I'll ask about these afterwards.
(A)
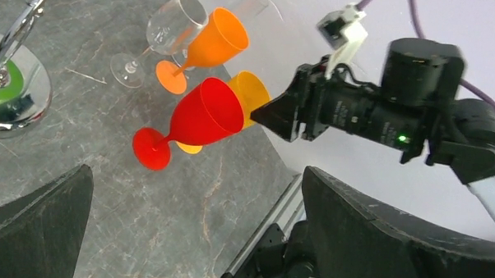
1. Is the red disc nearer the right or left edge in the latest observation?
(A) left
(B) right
A
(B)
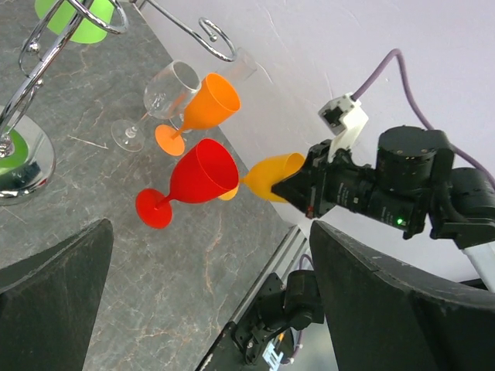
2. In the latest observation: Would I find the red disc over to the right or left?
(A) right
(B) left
B
